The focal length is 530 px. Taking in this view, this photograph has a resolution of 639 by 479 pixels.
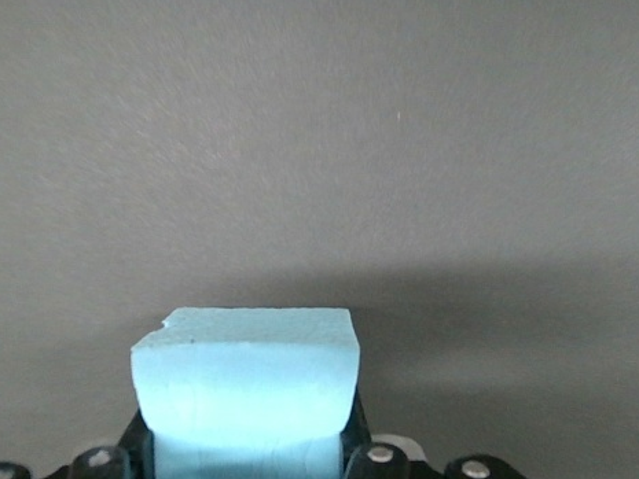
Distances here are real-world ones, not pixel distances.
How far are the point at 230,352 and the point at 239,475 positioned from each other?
0.032m

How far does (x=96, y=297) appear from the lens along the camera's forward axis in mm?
199

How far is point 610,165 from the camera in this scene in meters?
0.200

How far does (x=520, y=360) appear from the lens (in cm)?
20.2

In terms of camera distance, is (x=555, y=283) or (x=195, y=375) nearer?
(x=195, y=375)

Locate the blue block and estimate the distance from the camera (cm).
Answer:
(245, 372), 13.3 cm

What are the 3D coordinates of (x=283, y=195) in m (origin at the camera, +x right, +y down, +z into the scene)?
(-0.014, -0.016, 0.199)

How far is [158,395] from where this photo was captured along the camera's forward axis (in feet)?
0.434

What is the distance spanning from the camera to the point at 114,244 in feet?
0.652

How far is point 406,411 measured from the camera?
0.202 m

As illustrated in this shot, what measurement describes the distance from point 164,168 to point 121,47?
4.9 cm

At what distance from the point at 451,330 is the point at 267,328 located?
81 millimetres

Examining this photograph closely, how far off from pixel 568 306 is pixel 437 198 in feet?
0.206

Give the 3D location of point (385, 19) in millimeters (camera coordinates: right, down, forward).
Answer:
(24, -81, 197)

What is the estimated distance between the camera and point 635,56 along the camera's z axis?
199 mm

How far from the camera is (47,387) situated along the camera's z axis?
0.200 m

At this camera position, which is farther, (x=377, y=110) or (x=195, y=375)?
(x=377, y=110)

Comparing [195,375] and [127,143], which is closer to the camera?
[195,375]
